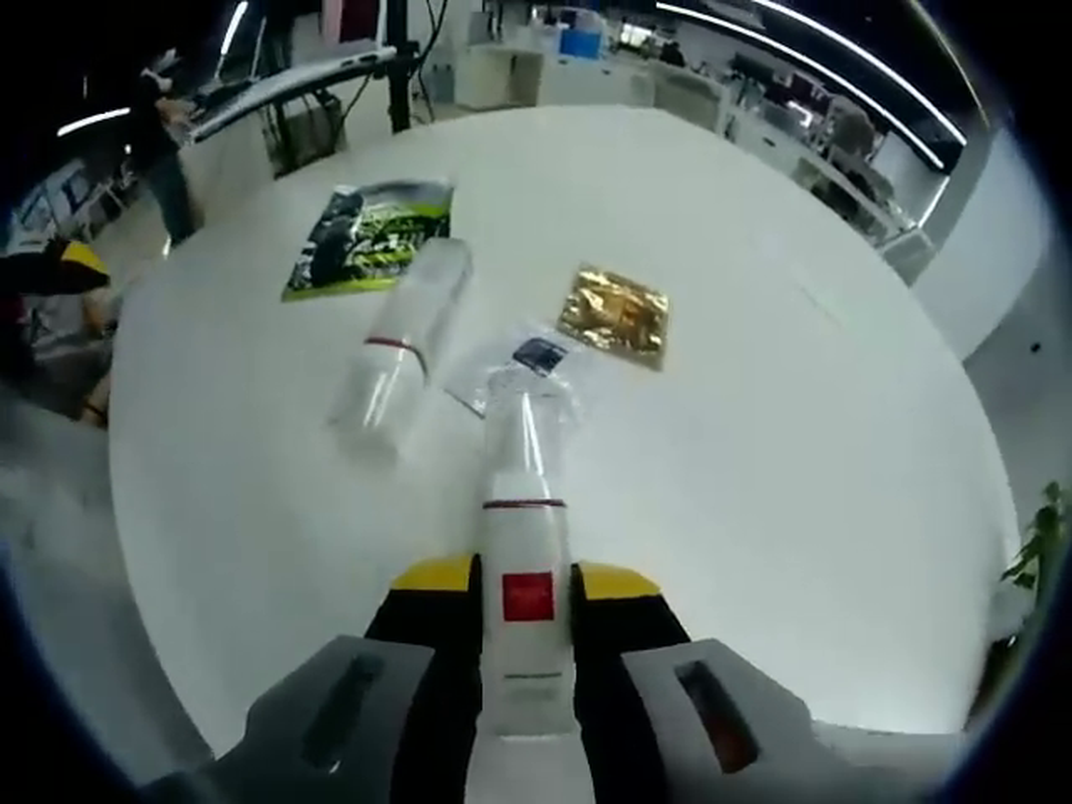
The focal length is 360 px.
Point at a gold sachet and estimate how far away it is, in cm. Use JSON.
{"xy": [613, 312], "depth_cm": 20.7}
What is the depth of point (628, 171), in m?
0.337
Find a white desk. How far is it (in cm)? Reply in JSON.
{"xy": [804, 436], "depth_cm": 17.9}
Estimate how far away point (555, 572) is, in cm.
10.0
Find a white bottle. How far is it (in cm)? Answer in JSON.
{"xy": [525, 553], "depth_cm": 10.2}
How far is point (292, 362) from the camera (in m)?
0.169
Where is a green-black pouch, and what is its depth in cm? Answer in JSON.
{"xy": [372, 235], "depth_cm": 22.5}
